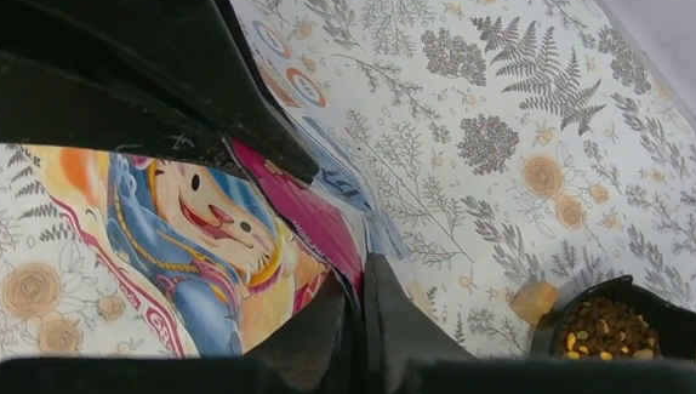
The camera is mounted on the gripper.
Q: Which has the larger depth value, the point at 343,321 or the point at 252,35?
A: The point at 252,35
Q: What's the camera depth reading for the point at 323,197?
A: 145 mm
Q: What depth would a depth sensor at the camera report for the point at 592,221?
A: 472 mm
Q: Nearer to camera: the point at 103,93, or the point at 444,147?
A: The point at 103,93
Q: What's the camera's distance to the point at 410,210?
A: 448 mm
